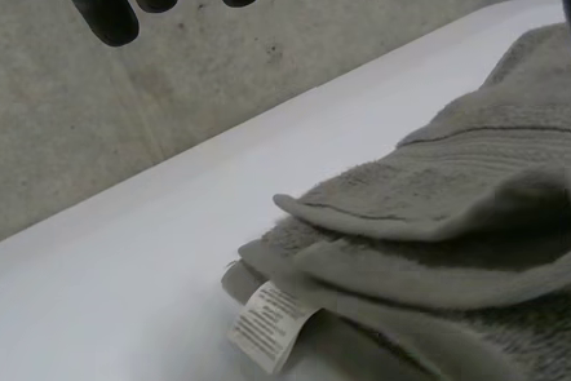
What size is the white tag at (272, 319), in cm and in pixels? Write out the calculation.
True size ≈ 3.6 cm
Endpoints: (249, 357), (288, 296)
Apparent size = √((288 - 249)² + (357 - 296)²) = 72 px
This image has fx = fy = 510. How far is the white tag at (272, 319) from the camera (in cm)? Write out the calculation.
Distance = focal length × true size / apparent size = 510 × 3.6 / 72 = 25.5 cm
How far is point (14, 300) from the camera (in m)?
0.406
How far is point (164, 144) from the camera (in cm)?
67.5
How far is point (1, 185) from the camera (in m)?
0.587
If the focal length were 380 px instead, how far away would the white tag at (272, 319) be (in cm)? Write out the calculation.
Distance = focal length × true size / apparent size = 380 × 3.6 / 72 = 19.0 cm
